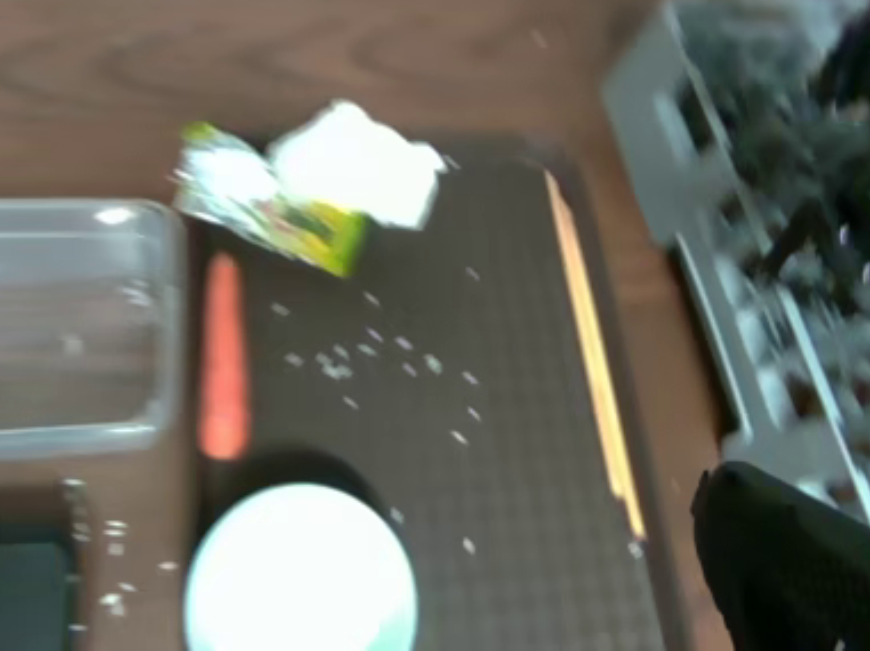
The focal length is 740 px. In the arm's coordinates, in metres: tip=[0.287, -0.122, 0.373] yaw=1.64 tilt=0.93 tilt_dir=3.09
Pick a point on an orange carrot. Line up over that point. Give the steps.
Orange carrot: pixel (222, 368)
Where the gripper would land: (238, 584)
Error right in the picture ≈ -0.019 m
Error up in the picture ≈ 0.122 m
Picture right, in the arm's axes = (cos(yaw), sin(yaw)) = (cos(1.64), sin(1.64)) = (-0.069, 0.998)
Picture up, in the arm's axes = (-sin(yaw), cos(yaw)) = (-0.998, -0.069)
Move = error right × picture right + error up × picture up = -0.019 × (-0.069, 0.998) + 0.122 × (-0.998, -0.069) = (-0.120, -0.027) m
New position = tip + move = (0.287, -0.122) + (-0.120, -0.027) = (0.167, -0.149) m
Length of the move = √((-0.120)² + (-0.027)²) = 0.123 m
Lined up to begin with (within 0.02 m)? 0.123 ≥ 0.02, so no
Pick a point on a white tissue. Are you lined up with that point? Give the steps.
White tissue: pixel (350, 167)
Where the gripper would land: (238, 584)
Error right in the picture ≈ 0.059 m
Error up in the picture ≈ 0.272 m
Picture right, in the arm's axes = (cos(yaw), sin(yaw)) = (cos(1.64), sin(1.64)) = (-0.069, 0.998)
Picture up, in the arm's axes = (-sin(yaw), cos(yaw)) = (-0.998, -0.069)
Move = error right × picture right + error up × picture up = 0.059 × (-0.069, 0.998) + 0.272 × (-0.998, -0.069) = (-0.276, 0.040) m
New position = tip + move = (0.287, -0.122) + (-0.276, 0.040) = (0.011, -0.082) m
Length of the move = √((-0.276)² + 0.040²) = 0.279 m
Lined up (within 0.02 m)? 0.279 ≥ 0.02, so no
